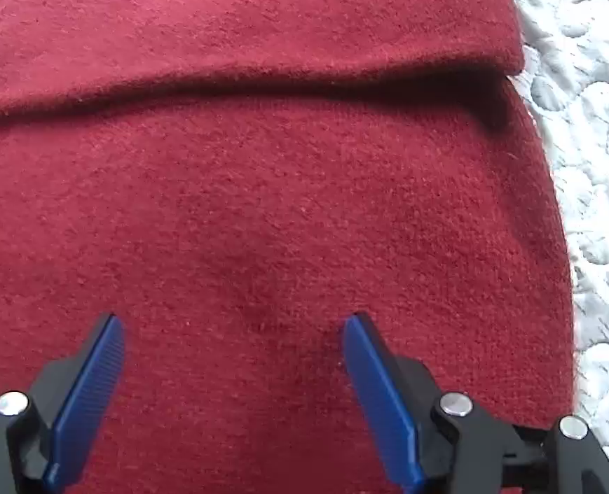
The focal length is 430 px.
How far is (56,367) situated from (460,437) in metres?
0.086

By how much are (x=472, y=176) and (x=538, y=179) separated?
0.078 ft

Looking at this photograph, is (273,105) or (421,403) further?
(273,105)

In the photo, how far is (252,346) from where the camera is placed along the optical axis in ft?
0.438

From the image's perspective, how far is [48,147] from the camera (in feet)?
0.549

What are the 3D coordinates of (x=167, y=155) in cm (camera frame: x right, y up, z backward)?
(-5.2, 3.5, -15.5)

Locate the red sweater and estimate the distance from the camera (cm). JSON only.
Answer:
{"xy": [234, 191], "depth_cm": 14.7}

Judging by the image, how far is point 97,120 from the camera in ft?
0.548

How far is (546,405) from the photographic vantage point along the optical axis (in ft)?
0.375

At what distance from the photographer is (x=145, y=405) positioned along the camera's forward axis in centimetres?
13.3

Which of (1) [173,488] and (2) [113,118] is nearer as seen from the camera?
(1) [173,488]

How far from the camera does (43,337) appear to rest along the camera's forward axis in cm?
14.4

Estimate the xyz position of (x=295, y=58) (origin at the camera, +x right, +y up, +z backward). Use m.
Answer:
(-0.002, 0.073, -0.156)

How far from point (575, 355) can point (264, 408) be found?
10.5 cm

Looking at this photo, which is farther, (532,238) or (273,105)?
(273,105)

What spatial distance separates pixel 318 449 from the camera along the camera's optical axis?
12.3cm

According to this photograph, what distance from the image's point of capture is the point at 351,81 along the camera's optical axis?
151 mm

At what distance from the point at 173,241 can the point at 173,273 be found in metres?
0.011
